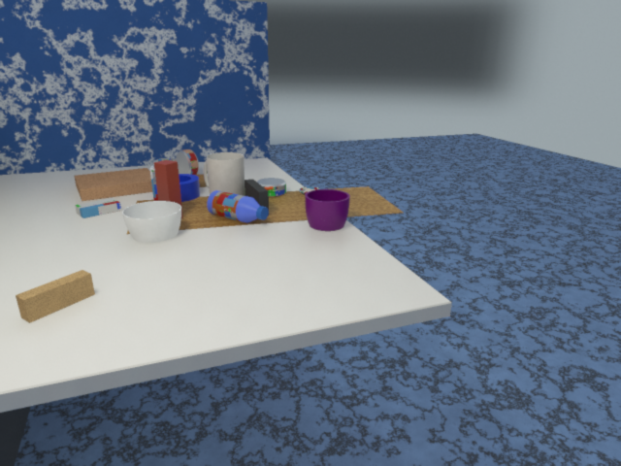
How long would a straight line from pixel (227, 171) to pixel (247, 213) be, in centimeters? 16 centimetres
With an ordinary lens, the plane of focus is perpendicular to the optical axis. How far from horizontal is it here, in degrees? 68 deg
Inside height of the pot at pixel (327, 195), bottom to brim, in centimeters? 7 centimetres
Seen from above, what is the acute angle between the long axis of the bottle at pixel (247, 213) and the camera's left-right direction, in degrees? 31 deg
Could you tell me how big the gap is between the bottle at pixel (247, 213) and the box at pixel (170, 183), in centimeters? 6 centimetres
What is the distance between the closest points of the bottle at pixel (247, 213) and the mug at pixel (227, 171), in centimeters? 3 centimetres
